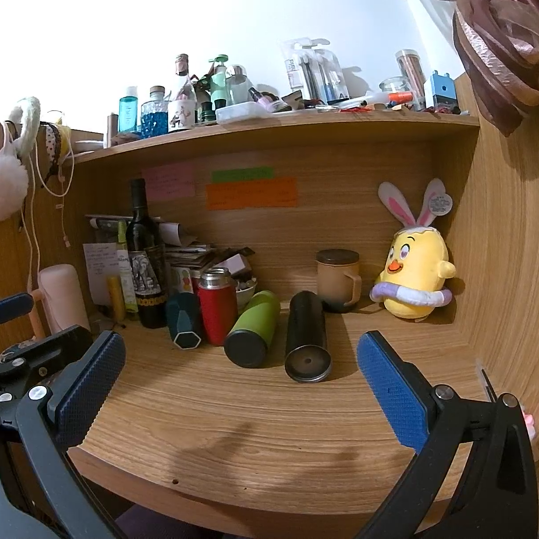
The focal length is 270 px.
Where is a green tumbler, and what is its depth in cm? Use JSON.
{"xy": [246, 343], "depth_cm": 37.5}
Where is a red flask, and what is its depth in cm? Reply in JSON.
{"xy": [217, 291], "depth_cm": 42.9}
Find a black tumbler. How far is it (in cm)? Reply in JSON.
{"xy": [308, 361], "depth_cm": 33.7}
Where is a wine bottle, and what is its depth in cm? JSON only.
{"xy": [146, 247], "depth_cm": 49.1}
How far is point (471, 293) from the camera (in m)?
0.338
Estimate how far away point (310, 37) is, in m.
0.439
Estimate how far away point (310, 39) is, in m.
0.431
